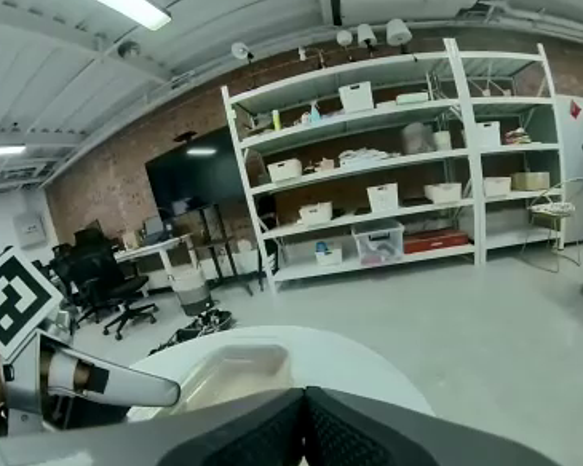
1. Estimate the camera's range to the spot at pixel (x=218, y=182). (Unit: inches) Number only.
102.0
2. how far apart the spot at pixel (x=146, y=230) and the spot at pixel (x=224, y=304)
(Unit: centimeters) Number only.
158.1
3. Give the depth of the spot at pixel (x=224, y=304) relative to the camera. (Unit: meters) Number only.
2.557
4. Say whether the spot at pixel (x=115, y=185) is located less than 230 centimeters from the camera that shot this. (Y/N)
N
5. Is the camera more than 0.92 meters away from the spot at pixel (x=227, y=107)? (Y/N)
Y
